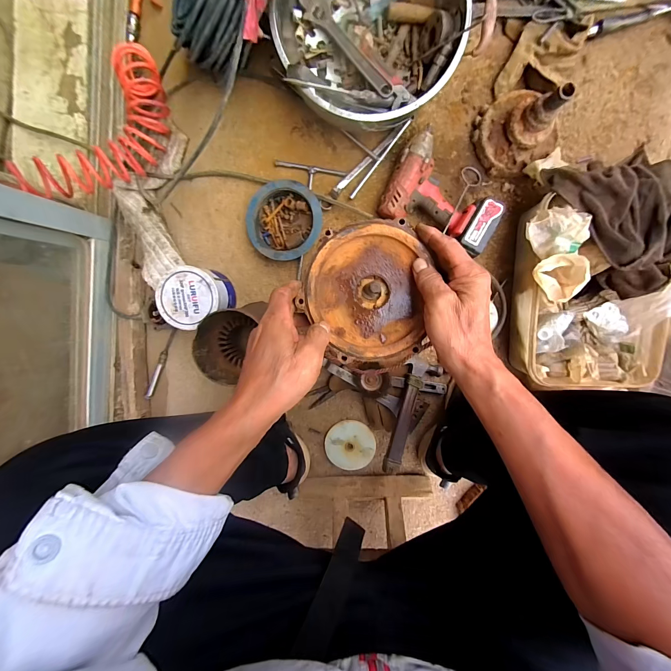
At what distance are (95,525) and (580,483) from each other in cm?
32.9

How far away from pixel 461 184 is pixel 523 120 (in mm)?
131

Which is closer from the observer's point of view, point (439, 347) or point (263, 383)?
point (263, 383)

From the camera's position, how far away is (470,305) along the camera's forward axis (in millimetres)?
269

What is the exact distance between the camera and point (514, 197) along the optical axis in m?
0.61

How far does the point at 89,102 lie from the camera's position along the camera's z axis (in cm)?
65.4

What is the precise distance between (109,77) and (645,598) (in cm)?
107.0

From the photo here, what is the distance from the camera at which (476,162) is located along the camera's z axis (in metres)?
0.61

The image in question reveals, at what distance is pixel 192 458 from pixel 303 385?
0.316ft

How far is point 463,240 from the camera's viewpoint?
1.838 ft

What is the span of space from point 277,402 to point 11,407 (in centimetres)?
63.7

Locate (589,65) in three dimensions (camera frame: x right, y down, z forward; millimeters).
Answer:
(491, -523, 585)

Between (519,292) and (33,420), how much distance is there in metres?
0.99

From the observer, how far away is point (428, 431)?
2.200ft

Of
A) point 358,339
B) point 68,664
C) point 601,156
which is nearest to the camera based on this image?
point 68,664

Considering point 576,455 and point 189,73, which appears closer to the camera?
point 576,455

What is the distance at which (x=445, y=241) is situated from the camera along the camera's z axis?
29.7 centimetres

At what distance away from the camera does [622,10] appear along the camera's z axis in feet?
1.80

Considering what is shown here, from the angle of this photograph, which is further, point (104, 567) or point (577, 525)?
point (577, 525)

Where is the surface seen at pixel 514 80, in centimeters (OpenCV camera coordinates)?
(34.1, -48.8, 57.8)

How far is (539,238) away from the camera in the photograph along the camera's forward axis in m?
0.51

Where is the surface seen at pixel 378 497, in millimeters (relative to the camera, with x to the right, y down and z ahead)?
(93, 352, 659)

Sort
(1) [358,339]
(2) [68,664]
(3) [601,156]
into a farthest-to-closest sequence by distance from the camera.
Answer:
(3) [601,156] > (1) [358,339] > (2) [68,664]
